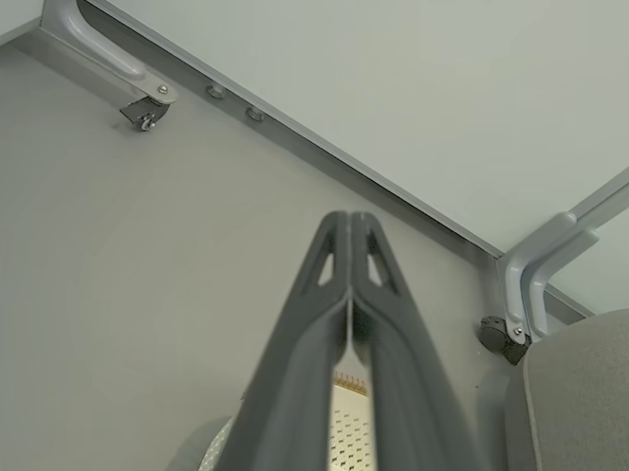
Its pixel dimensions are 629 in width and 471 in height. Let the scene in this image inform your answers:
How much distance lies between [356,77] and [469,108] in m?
0.196

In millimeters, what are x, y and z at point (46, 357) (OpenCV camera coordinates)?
(-277, 126, 498)

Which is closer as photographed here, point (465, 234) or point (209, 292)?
point (209, 292)

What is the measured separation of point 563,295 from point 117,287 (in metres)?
0.888

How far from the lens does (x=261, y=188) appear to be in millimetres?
802

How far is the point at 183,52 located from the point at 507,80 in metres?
0.538

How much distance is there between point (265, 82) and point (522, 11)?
42.0 centimetres

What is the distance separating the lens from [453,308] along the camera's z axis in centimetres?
88.2

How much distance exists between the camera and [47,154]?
62.8 cm

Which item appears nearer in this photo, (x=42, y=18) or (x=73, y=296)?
(x=73, y=296)

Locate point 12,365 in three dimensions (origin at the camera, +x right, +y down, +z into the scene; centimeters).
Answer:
(-30.1, 12.9, 48.0)

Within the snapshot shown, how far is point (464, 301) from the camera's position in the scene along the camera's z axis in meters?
0.911

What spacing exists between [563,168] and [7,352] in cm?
84.7

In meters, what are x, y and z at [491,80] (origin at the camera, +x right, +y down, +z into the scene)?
(0.285, -0.249, 0.711)

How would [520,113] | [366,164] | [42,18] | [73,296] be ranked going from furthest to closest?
1. [366,164]
2. [520,113]
3. [42,18]
4. [73,296]

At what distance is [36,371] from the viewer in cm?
48.6

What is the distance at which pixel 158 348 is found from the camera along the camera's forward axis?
56.3 centimetres

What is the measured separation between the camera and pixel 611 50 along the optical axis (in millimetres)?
648

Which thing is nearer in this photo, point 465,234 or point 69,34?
point 69,34

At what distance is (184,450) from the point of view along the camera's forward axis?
51.8cm

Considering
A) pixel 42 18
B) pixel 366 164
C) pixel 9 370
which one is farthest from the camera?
pixel 366 164

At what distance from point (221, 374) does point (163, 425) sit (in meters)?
0.088

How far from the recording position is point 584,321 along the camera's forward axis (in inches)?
26.05
